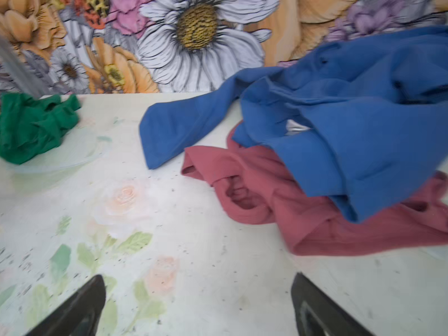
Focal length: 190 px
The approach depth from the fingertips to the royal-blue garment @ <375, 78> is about 22.7 cm.
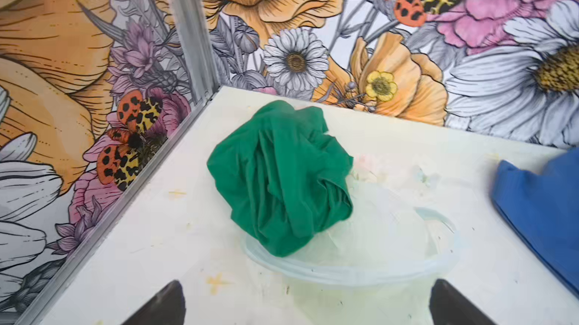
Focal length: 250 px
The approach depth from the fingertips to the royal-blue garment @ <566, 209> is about 20.1 cm.
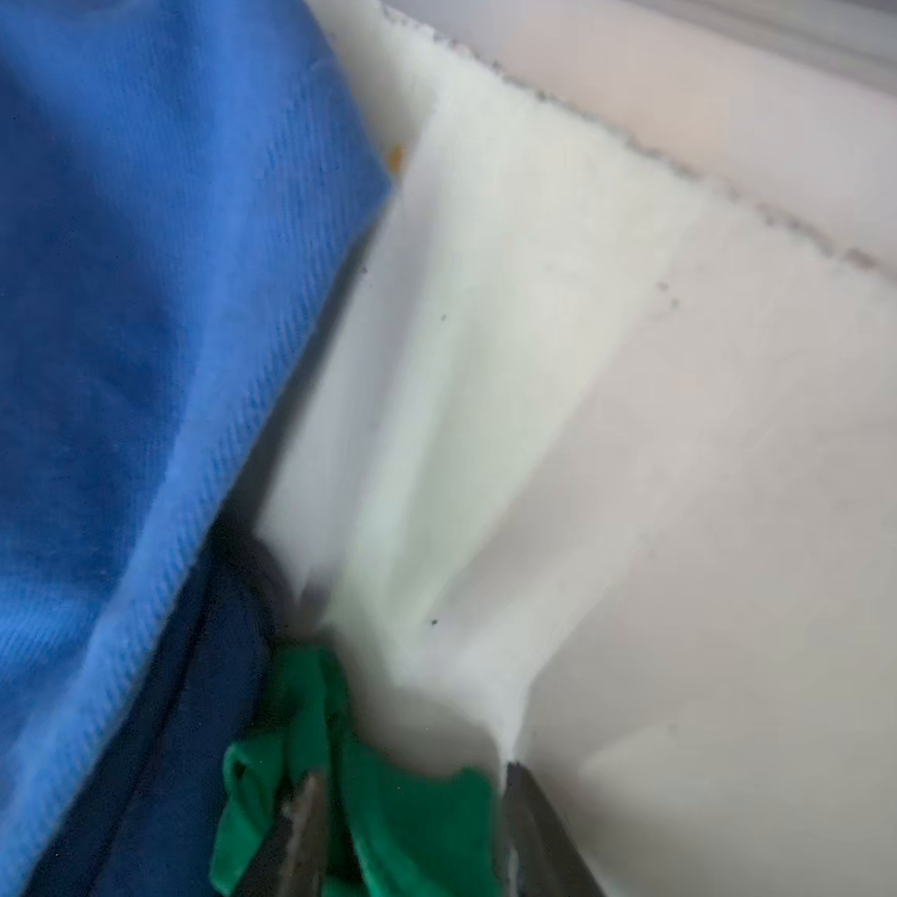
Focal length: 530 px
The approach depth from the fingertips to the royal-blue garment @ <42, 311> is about 4.6 cm.
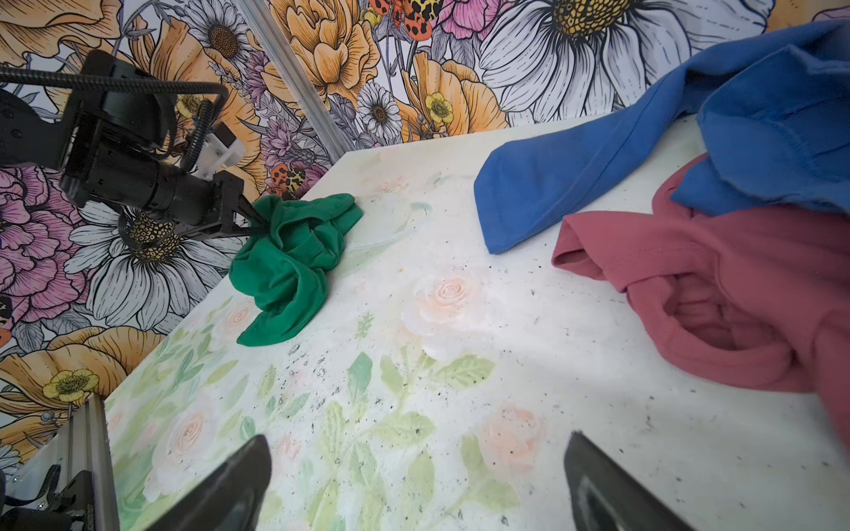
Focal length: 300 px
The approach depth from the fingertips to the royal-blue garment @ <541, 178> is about 30.4 cm.
